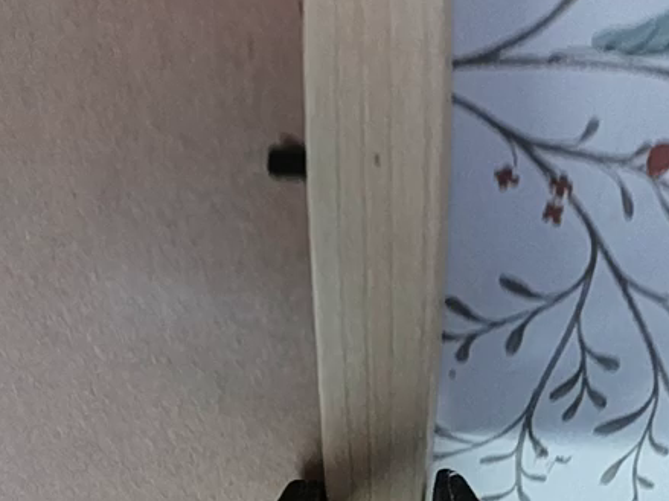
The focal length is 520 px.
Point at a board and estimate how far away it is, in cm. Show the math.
Location: (375, 175)
Edges: (311, 236), (441, 236)
Size in pixels = 441 - 311 = 130 px
Physical size: about 2.0 cm
Depth = focal length * physical size / size in pixels = 520 * 2.0 / 130 = 8.0 cm
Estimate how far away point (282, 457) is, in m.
0.108
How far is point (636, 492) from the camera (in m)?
0.104
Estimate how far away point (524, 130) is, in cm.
8.5
